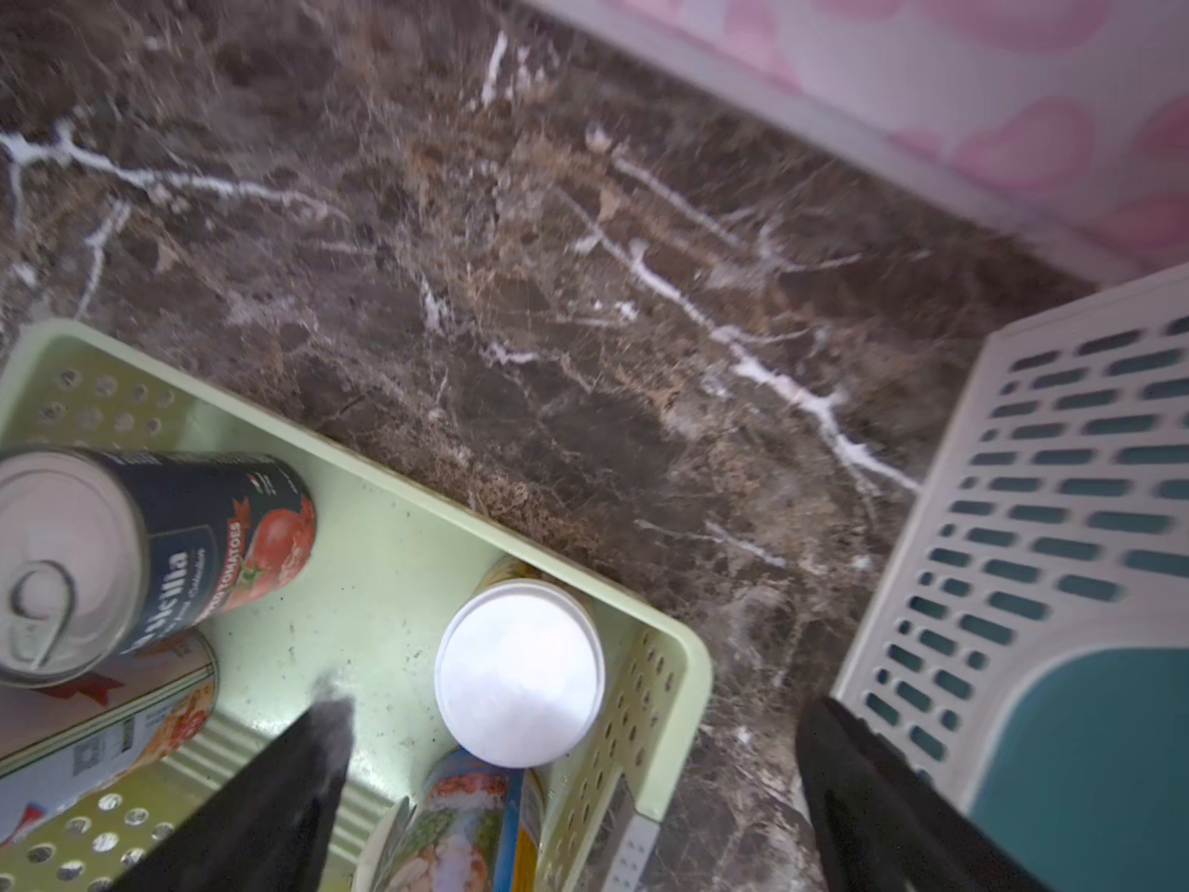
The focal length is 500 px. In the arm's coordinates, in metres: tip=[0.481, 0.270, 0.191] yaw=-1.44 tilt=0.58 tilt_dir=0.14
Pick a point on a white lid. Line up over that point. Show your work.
White lid: at (520, 673)
Where the gripper would land: (570, 617)
Error right in the image ≈ -0.019 m
Error up in the image ≈ -0.021 m
Image right, in the arm's axes = (cos(yaw), sin(yaw)) = (cos(-1.44), sin(-1.44)) = (0.130, -0.991)
Image up, in the arm's axes = (-sin(yaw), cos(yaw)) = (0.991, 0.130)
Move = error right × image right + error up × image up = -0.019 × (0.130, -0.991) + (-0.021) × (0.991, 0.130) = (-0.023, 0.016) m
New position = tip + move = (0.481, 0.270) + (-0.023, 0.016) = (0.458, 0.286) m
Distance to move = √((-0.023)² + 0.016²) = 0.028 m
Already lined up (within 0.02 m)? 0.028 ≥ 0.02, so no
